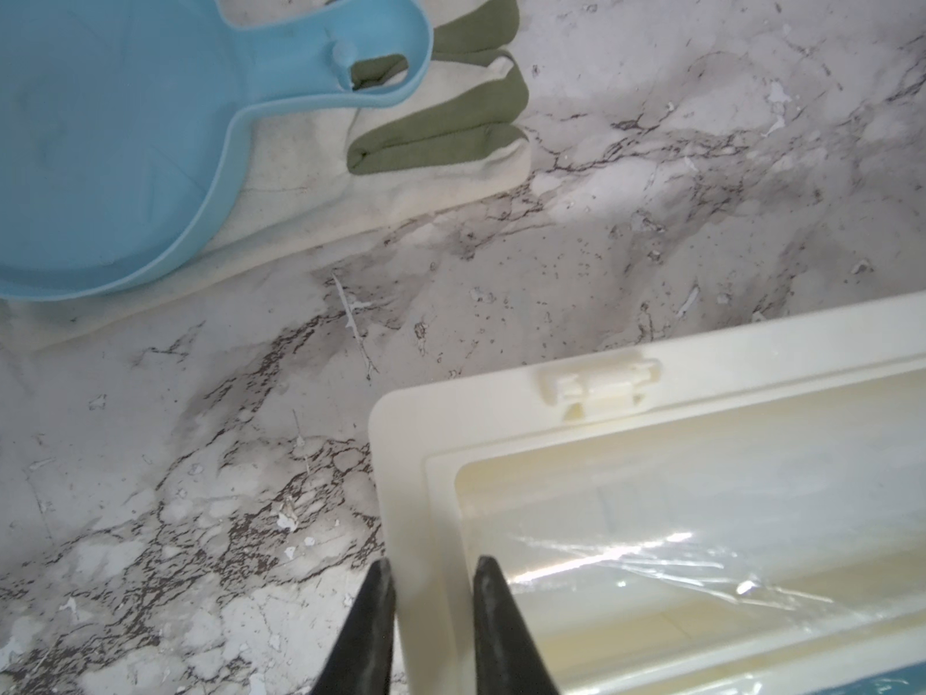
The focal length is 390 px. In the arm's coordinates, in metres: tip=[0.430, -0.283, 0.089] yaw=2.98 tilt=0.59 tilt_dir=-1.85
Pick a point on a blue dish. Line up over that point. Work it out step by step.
Blue dish: at (73, 139)
Going straight down, the gripper lands at: (424, 575)
Error right in the image ≈ -0.142 m
Error up in the image ≈ 0.142 m
Image right, in the arm's axes = (cos(yaw), sin(yaw)) = (cos(2.98), sin(2.98)) = (-0.987, 0.161)
Image up, in the arm's axes = (-sin(yaw), cos(yaw)) = (-0.161, -0.987)
Move = error right × image right + error up × image up = -0.142 × (-0.987, 0.161) + 0.142 × (-0.161, -0.987) = (0.117, -0.163) m
Goal = tip + move = (0.430, -0.283) + (0.117, -0.163) = (0.547, -0.446) m
Length of the move = √(0.117² + (-0.163)²) = 0.201 m
Lined up already (within 0.02 m)? 0.201 ≥ 0.02, so no
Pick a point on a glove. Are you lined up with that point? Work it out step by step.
Glove: at (404, 168)
Going straight down, the gripper lands at: (424, 575)
Error right in the image ≈ -0.004 m
Error up in the image ≈ 0.134 m
Image right, in the arm's axes = (cos(yaw), sin(yaw)) = (cos(2.98), sin(2.98)) = (-0.987, 0.161)
Image up, in the arm's axes = (-sin(yaw), cos(yaw)) = (-0.161, -0.987)
Move = error right × image right + error up × image up = -0.004 × (-0.987, 0.161) + 0.134 × (-0.161, -0.987) = (-0.018, -0.133) m
Goal = tip + move = (0.430, -0.283) + (-0.018, -0.133) = (0.412, -0.416) m
Length of the move = √((-0.018)² + (-0.133)²) = 0.134 m
Lined up (within 0.02 m)? 0.134 ≥ 0.02, so no
